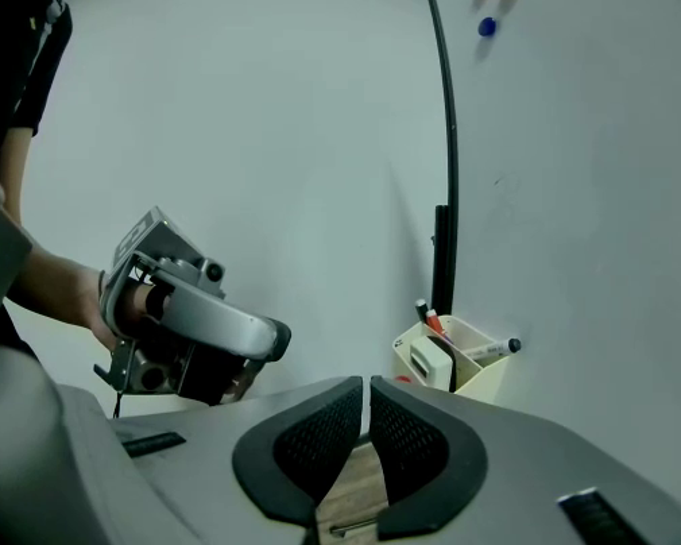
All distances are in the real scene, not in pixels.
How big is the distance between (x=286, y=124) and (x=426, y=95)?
63.8 centimetres

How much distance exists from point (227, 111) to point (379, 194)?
2.018ft

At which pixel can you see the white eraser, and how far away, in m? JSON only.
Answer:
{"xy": [428, 363], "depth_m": 0.178}

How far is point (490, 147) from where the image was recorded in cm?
17.7

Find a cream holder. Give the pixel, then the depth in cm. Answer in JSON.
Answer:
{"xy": [478, 382], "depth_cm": 15.9}

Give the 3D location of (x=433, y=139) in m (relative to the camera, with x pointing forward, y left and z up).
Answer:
(0.735, -0.388, 0.583)

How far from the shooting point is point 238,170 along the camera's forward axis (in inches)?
23.55

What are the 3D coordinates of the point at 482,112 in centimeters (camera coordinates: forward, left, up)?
(17.6, -16.7, 20.0)

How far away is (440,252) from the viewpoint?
0.920 ft

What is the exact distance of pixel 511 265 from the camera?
171mm

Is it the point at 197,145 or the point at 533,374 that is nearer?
the point at 533,374

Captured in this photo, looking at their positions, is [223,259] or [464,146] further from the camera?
[223,259]

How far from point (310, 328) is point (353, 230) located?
396 mm

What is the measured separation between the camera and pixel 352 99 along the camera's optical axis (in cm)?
63.1

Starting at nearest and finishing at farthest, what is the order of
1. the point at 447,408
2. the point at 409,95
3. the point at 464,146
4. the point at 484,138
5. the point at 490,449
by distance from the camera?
the point at 490,449 → the point at 447,408 → the point at 484,138 → the point at 464,146 → the point at 409,95

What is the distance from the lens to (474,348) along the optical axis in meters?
0.22

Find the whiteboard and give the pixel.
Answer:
(614, 198)

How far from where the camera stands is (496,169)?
175 millimetres

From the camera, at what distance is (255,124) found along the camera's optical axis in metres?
0.58

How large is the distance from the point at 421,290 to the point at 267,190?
2.358ft
